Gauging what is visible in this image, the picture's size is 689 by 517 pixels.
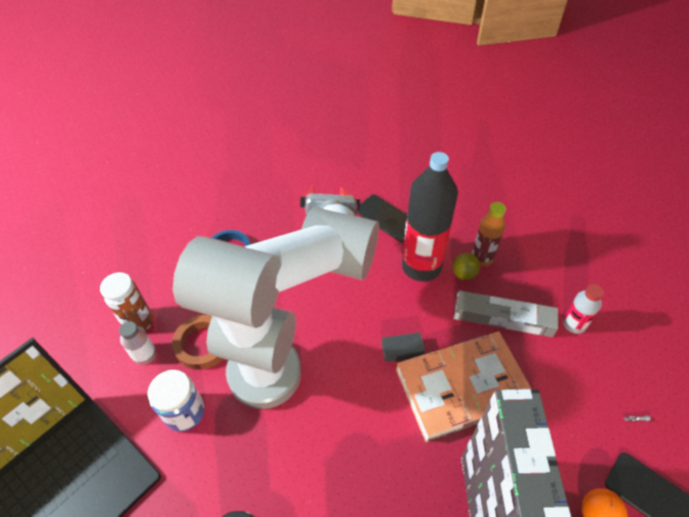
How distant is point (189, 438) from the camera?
3.158 feet

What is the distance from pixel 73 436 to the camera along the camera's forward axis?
37.61 inches

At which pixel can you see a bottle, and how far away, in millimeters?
(489, 235), 1095 millimeters

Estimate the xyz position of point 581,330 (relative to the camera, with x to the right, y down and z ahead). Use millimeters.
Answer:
(471, 143, 1068)

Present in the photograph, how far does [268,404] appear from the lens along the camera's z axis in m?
0.98

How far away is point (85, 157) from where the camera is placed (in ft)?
4.60

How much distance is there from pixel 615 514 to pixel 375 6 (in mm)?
1633

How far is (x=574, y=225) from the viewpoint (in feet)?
4.08

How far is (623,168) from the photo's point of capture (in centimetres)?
135.3

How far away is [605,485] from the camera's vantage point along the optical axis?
0.90 meters

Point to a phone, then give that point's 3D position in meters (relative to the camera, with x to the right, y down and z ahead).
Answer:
(384,215), at (0.095, -0.099, 1.258)

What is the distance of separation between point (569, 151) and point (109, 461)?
49.21 inches

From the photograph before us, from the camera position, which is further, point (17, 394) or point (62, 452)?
point (62, 452)

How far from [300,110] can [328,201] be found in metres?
0.58

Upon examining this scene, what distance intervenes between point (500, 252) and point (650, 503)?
54.5cm

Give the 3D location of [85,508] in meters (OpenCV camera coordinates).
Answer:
(-0.416, 0.402, 0.885)

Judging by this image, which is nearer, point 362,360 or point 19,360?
point 19,360

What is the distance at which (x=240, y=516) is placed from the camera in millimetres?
758
